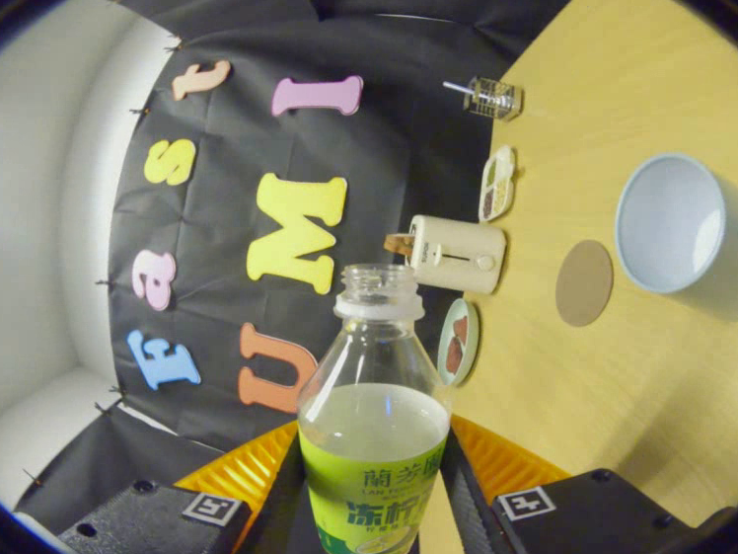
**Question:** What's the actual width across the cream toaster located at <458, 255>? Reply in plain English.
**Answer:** Around 15.3 centimeters across.

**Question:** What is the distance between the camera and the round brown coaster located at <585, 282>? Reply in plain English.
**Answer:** 30.4 centimeters or so.

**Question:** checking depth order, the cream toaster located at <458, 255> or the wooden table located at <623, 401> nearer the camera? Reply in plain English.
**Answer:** The wooden table is closest.

